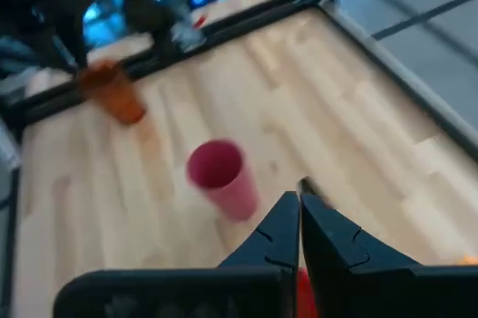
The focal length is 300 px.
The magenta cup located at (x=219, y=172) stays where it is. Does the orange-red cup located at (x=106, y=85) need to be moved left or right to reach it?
right
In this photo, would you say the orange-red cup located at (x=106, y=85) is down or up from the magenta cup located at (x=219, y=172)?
up
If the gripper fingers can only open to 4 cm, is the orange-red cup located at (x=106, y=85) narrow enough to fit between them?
No
